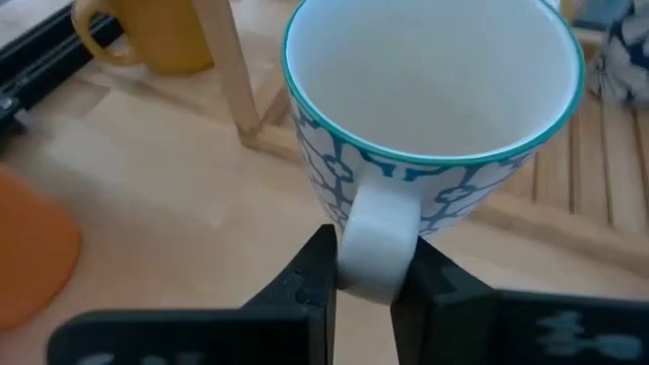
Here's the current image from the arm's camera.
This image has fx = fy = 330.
Hey, in this wrist-cam shot, is the blue-patterned mug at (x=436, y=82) down or up from the handle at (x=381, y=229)?
=> up
Is a finger opening of 4 cm wide enough for the handle? Answer yes or no.
=> Yes
compared to the blue-patterned mug, is the handle farther from or closer to the camera?
=> closer
